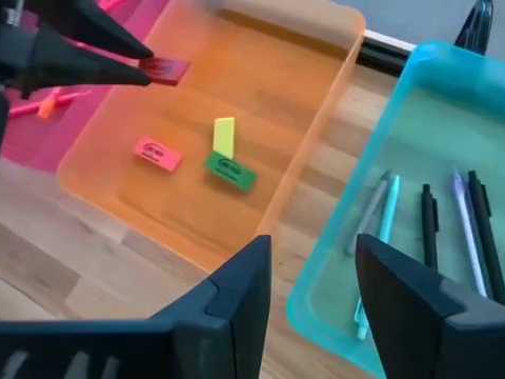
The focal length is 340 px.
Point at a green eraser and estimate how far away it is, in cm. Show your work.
Location: (221, 164)
Endpoints: (208, 157), (253, 184)
Size in pixels = sqrt((253 - 208)^2 + (184 - 157)^2) = 52 px
Actual size ≈ 5.1 cm
Depth = focal length * actual size / size in pixels = 340 * 5.1 / 52 = 33.3 cm
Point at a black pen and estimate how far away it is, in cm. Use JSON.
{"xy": [479, 198], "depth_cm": 29.9}
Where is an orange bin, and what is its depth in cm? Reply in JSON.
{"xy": [270, 48], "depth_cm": 37.6}
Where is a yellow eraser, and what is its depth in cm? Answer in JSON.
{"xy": [223, 125], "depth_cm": 35.0}
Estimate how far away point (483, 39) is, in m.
0.301
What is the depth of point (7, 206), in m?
0.364
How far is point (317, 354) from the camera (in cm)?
28.9
